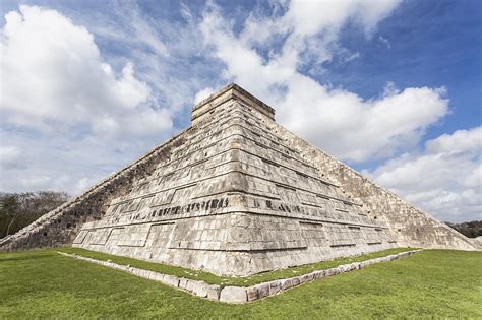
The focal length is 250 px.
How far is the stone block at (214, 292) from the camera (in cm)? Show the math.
Edges: (215, 284), (212, 300)
True span ≈ 33.4 cm
Apparent span = √((215 − 212)² + (300 − 284)²) = 16 px
Distance = focal length × true span / apparent span = 250 × 33.4 / 16 = 521.9 cm
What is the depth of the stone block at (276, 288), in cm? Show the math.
Edges: (275, 280), (275, 294)
True span ≈ 31.9 cm
Apparent span = 294 − 280 = 14 px
Distance = focal length × true span / apparent span = 250 × 31.9 / 14 = 569.6 cm
